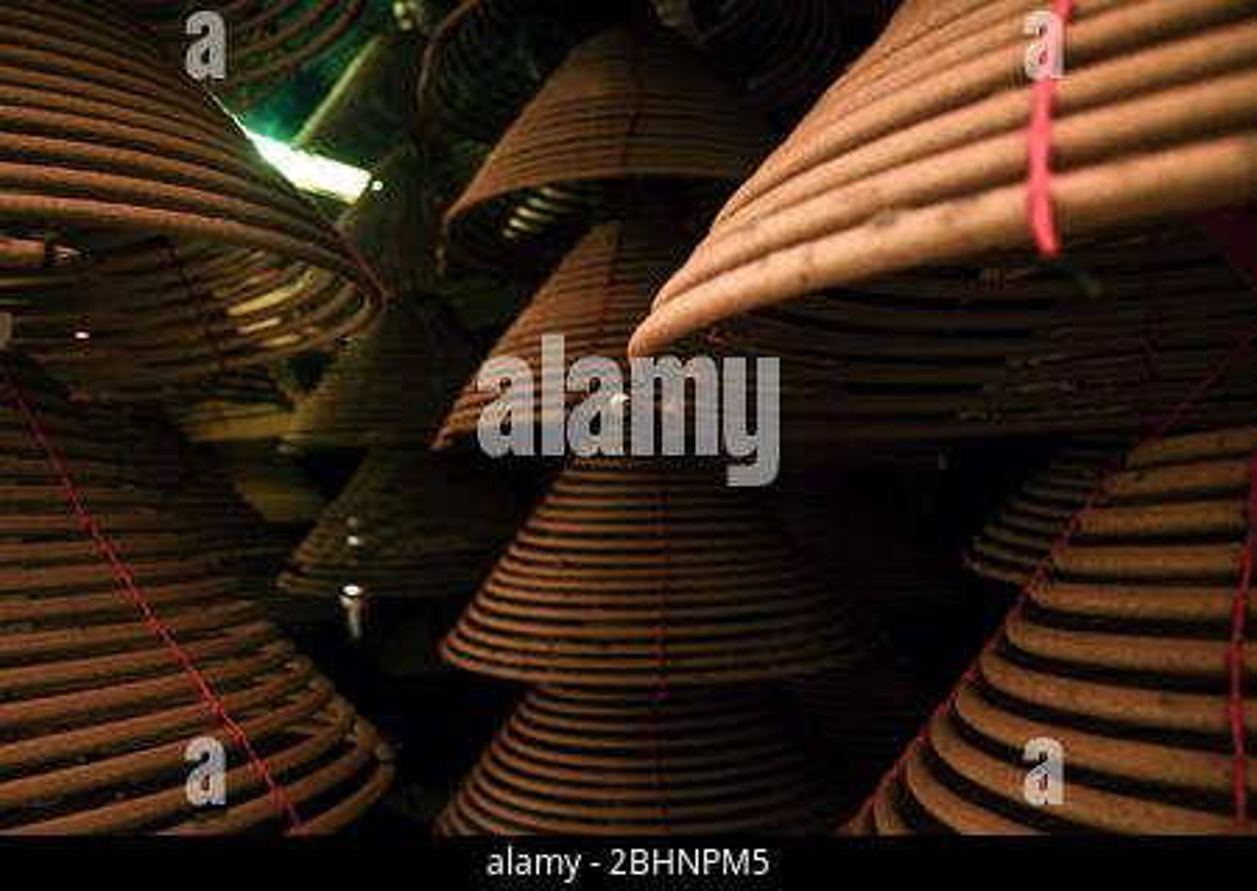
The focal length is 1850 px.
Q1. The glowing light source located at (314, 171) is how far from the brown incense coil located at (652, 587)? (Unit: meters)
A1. Approximately 1.80 m

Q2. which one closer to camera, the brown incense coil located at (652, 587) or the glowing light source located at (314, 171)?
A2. The brown incense coil

